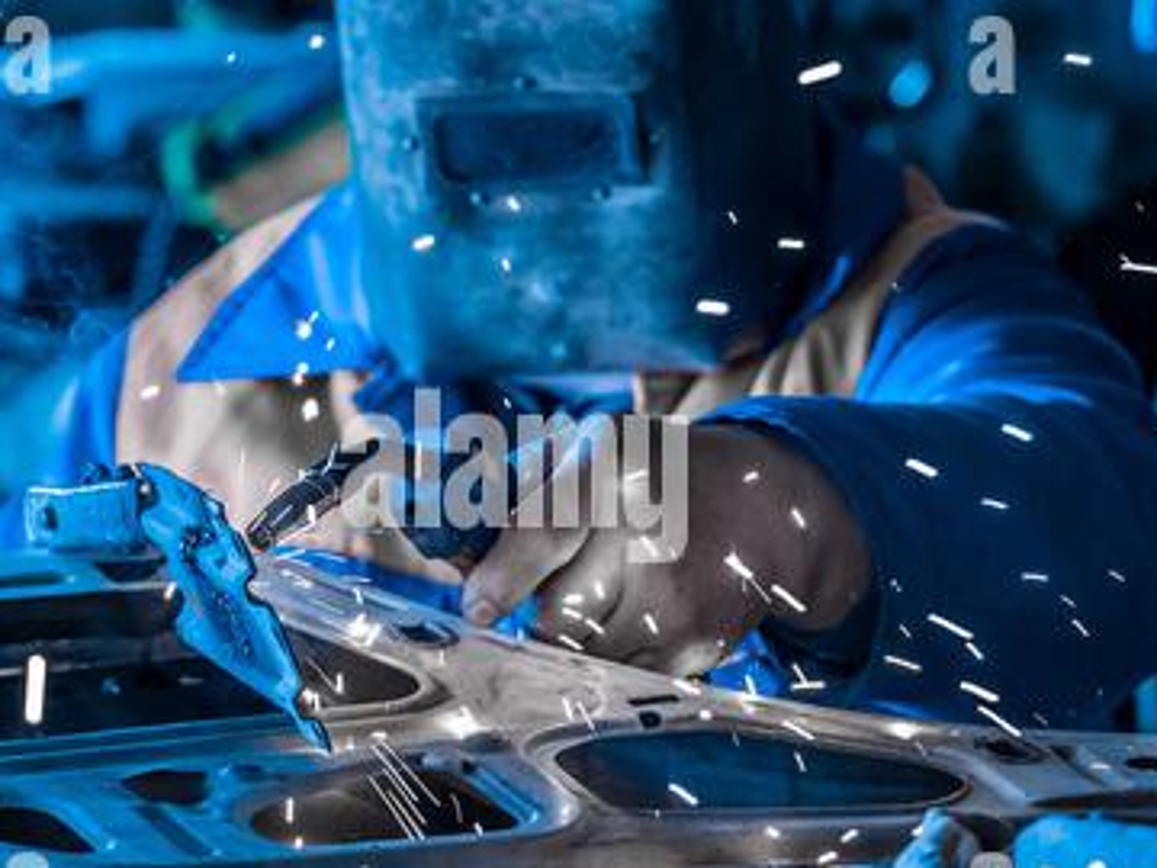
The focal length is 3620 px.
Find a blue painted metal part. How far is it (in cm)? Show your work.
Pixel: (191, 570)
Edge pixels: (81, 487), (329, 741)
Apparent size = √((329 - 81)² + (741 - 487)²) = 355 px
Physical size ≈ 15.3 cm
Distance = focal length · physical size / apparent size = 3620 · 15.3 / 355 = 156.0 cm
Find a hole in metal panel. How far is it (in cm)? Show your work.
Pixel: (747, 776)
Edge pixels: (560, 766), (962, 786)
Apparent size = √((962 - 560)² + (786 - 766)²) = 402 px
Physical size ≈ 16.9 cm
Distance = focal length · physical size / apparent size = 3620 · 16.9 / 402 = 152.2 cm
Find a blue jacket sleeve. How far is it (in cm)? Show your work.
Pixel: (1001, 496)
Edge pixels: (943, 239), (1058, 721)
Apparent size = √((1058 - 943)² + (721 - 239)²) = 496 px
Physical size ≈ 27.4 cm
Distance = focal length · physical size / apparent size = 3620 · 27.4 / 496 = 200.0 cm
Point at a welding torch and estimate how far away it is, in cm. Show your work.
Pixel: (335, 490)
Edge pixels: (271, 503), (512, 496)
Apparent size = √((512 - 271)² + (503 - 496)²) = 241 px
Physical size ≈ 10.8 cm
Distance = focal length · physical size / apparent size = 3620 · 10.8 / 241 = 162.2 cm
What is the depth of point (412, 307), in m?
2.227
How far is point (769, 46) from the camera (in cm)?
217.8
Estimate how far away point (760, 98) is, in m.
2.174
